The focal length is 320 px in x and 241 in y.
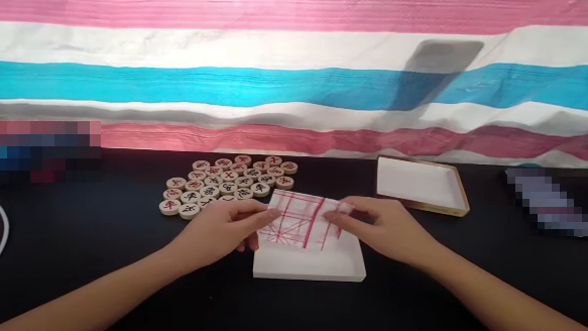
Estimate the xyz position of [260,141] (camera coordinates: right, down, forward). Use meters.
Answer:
(-0.057, -0.053, 0.528)

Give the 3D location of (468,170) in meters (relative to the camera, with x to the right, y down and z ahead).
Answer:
(0.324, 0.012, 0.627)

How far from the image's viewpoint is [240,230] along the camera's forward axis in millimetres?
309

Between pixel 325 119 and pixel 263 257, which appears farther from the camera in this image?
pixel 325 119

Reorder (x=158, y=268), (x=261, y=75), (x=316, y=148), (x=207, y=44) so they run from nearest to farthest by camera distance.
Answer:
1. (x=158, y=268)
2. (x=207, y=44)
3. (x=261, y=75)
4. (x=316, y=148)

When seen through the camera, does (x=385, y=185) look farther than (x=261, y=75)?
Yes

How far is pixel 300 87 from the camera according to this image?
410 millimetres

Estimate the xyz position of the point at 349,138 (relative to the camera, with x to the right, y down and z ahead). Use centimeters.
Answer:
(8.5, -5.5, 51.3)

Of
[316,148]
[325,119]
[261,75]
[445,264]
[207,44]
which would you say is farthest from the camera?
[316,148]

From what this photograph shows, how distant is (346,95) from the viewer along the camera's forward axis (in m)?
0.43

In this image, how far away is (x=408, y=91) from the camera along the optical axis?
41.3cm

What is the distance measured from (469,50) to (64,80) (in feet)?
1.61

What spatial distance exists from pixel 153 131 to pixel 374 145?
1.185ft

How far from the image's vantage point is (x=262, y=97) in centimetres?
42.1

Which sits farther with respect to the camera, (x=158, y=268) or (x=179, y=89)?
(x=179, y=89)

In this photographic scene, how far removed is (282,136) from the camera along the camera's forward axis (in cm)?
50.8

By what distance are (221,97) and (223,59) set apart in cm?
7.3

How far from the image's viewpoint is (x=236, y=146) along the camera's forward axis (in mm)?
536

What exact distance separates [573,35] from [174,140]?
1.800 ft

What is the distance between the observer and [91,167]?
0.49m

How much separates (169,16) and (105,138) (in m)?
0.30

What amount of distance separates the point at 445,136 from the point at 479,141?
0.270ft

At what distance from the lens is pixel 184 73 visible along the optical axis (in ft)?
1.26
